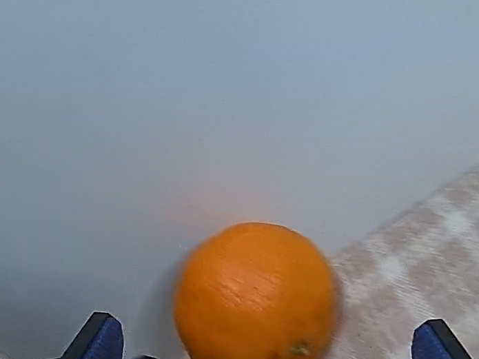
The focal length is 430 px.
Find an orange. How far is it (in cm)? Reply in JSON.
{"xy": [257, 309], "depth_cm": 16.2}
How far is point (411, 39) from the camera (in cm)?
16.2
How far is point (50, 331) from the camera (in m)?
0.216
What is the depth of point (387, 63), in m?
0.167
